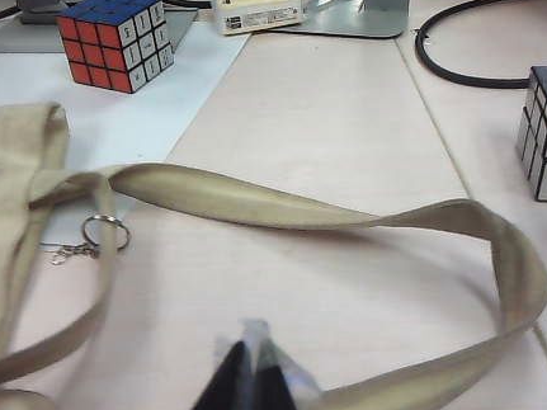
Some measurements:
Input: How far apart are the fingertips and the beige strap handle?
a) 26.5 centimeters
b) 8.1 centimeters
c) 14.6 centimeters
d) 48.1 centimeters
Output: c)
